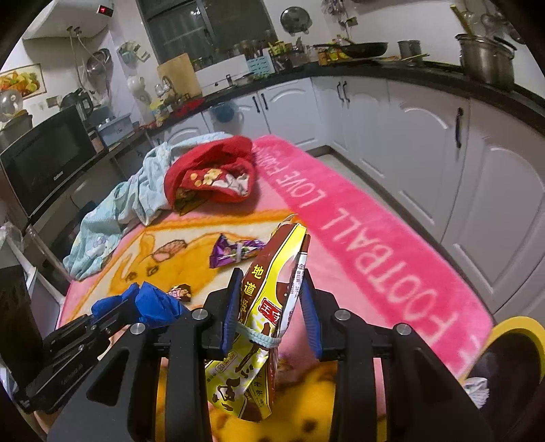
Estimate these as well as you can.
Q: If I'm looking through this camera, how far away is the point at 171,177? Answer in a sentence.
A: The point at 171,177 is at a depth of 16.1in.
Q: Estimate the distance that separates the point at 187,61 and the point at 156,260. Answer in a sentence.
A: distance from the point at 187,61 to the point at 156,260 is roughly 75.4in
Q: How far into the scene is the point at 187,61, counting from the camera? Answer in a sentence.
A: The point at 187,61 lies at roughly 53.4in from the camera.
